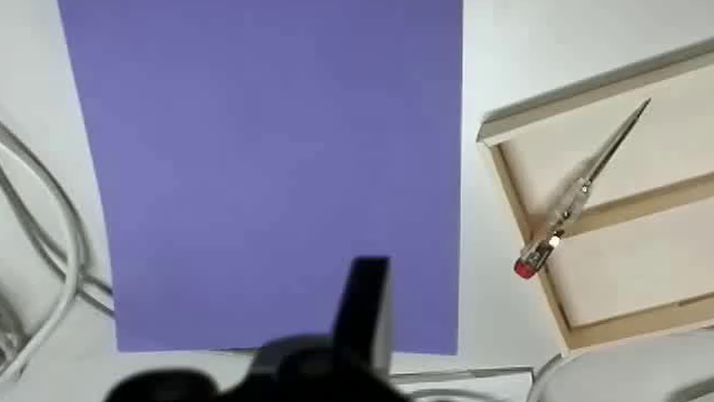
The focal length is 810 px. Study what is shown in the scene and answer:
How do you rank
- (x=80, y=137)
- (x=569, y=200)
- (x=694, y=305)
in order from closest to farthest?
(x=569, y=200), (x=694, y=305), (x=80, y=137)

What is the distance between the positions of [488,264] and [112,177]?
27.5 cm

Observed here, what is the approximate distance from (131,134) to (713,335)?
0.437m

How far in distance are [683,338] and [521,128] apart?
0.213 meters

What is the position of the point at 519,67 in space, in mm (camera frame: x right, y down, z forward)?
(103, -85, 506)

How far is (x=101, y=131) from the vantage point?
0.590 meters

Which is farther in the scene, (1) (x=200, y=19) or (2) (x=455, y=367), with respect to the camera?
(2) (x=455, y=367)

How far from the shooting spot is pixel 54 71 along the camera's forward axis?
57.5 centimetres

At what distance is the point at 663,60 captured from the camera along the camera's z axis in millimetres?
484

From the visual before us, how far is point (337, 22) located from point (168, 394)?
1.413 ft

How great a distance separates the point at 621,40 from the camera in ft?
1.588

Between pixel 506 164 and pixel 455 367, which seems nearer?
pixel 506 164

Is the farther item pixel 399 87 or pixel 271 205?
pixel 271 205

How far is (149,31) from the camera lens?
546 millimetres

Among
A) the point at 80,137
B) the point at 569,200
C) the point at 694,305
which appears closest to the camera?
the point at 569,200

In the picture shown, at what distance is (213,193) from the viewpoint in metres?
0.596

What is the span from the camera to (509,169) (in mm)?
539

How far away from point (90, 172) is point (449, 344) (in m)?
0.290

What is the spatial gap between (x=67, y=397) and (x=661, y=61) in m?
0.550

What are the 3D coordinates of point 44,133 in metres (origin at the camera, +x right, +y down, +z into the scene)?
(-0.214, -0.047, 0.601)

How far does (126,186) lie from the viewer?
60.7cm

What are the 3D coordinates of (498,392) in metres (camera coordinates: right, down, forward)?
(0.111, 0.150, 0.630)

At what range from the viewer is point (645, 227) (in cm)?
53.5
